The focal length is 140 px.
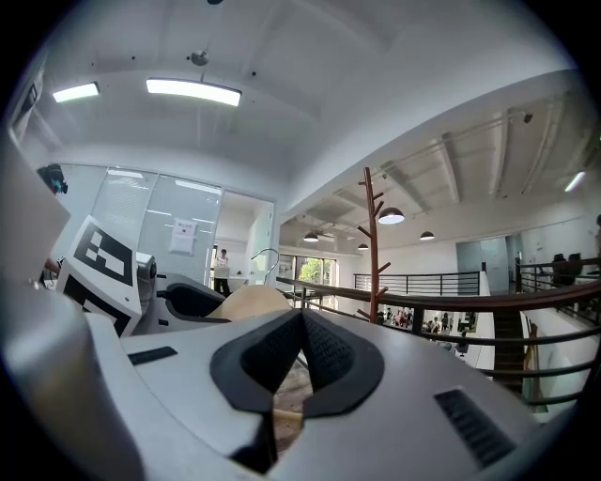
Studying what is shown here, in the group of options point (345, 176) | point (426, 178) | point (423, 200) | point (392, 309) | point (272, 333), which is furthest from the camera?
point (392, 309)

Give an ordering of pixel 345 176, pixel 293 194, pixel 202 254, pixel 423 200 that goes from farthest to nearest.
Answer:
pixel 423 200, pixel 293 194, pixel 202 254, pixel 345 176

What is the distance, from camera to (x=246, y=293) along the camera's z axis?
18.5cm

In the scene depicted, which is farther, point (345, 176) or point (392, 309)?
point (392, 309)

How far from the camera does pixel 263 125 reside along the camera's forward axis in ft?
7.155

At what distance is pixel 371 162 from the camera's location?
1196 mm

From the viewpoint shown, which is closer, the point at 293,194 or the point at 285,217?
the point at 293,194

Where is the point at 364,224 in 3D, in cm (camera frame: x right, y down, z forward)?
(264.9, -56.1, 581.0)

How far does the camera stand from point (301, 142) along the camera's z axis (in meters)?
2.426

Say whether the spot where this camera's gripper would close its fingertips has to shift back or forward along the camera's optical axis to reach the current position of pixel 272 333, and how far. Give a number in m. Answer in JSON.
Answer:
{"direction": "back", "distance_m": 0.027}

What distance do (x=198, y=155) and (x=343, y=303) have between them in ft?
22.337

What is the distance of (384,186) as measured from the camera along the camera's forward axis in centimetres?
368.6

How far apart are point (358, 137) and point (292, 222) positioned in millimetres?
4649

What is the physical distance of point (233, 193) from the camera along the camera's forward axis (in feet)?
7.335

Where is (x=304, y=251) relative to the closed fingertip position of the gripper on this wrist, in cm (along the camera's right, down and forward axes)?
(7.0, 51.6, 593.1)

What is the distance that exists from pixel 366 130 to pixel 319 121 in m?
1.260

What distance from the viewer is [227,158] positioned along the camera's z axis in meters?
2.175

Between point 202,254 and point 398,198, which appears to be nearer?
point 202,254

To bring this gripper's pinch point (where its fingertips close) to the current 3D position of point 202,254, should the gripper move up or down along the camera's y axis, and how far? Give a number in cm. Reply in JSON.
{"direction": "down", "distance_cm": 18.6}

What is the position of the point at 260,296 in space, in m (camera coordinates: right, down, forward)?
(-0.059, 0.081, 0.184)

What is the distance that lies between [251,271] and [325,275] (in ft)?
15.047

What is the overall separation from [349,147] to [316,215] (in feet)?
13.801

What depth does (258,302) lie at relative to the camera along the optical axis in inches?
6.99

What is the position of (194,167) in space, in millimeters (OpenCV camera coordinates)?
(-1799, -1169, 1874)

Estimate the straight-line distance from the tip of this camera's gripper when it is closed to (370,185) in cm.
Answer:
80.8

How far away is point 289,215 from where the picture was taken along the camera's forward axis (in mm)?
2641

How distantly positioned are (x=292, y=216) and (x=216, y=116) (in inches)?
90.57
